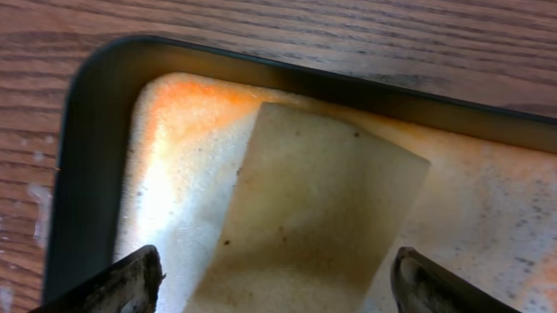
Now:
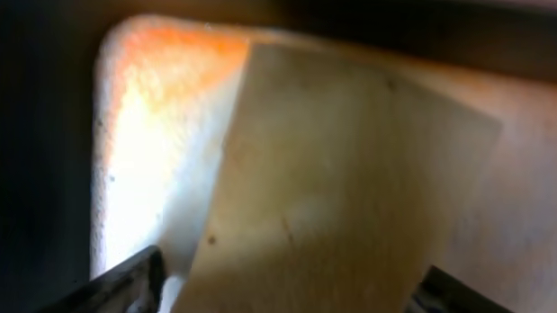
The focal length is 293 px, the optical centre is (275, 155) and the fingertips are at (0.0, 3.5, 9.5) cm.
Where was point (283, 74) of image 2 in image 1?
[283, 124]
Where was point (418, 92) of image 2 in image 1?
[375, 139]
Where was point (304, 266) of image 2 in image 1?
[294, 261]
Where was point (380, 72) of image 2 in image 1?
[349, 125]
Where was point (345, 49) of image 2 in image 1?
[325, 106]
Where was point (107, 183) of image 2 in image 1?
[134, 197]
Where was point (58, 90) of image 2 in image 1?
[107, 126]
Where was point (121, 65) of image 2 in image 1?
[154, 107]
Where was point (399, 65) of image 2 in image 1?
[362, 118]
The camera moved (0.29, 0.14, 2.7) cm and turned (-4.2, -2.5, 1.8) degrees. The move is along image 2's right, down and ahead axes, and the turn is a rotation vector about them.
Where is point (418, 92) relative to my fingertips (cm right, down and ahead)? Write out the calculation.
Match in image 1: (375, 139)
Lens distortion: small
Corrected for the turn = (375, 139) rotated by (4.2, 2.5, -1.8) degrees = (389, 113)
Parallax in x = 389 - 418 = -29 px
Pixels from centre = 389 - 275 = 114 px
Depth = (focal length × move right - pixels from centre × move ahead) / parallax = (293 × 0.29 - 114 × 2.7) / (-29) = (84.97 - 307.8) / (-29) = -222.83 / (-29) = 7.7 cm
Right of the camera = (x - centre x) × depth / focal length = (418 - 275) × 7.7 / 293 = 3.8 cm
Down from the camera = (y - centre y) × depth / focal length = (92 - 155) × 7.7 / 293 = -1.7 cm
From the fingertips = (right, down, depth) - fingertips = (3.8, -1.7, 7.7) - (0.0, 3.5, 9.5) = (3.8, -5.2, -1.8) cm
Is that point where the fingertips would close? no
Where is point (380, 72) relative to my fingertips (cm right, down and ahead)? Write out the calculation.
Match in image 1: (349, 125)
Lens distortion: small
Corrected for the turn = (349, 125) rotated by (4.2, 2.5, -1.8) degrees = (362, 100)
Parallax in y = 100 - 72 = 28 px
Pixels from centre = 100 - 155 = -55 px
Depth = (focal length × move down - pixels from centre × move ahead) / parallax = (293 × 0.14 - (-55) × 2.7) / 28 = (41.02 - (-148.5)) / 28 = 189.52 / 28 = 6.8 cm
Right of the camera = (x - centre x) × depth / focal length = (380 - 275) × 6.8 / 293 = 2.4 cm
Down from the camera = (y - centre y) × depth / focal length = (72 - 155) × 6.8 / 293 = -1.9 cm
From the fingertips = (right, down, depth) - fingertips = (2.4, -1.9, 6.8) - (0.0, 3.5, 9.5) = (2.4, -5.4, -2.7) cm
Is that point where the fingertips would close? no
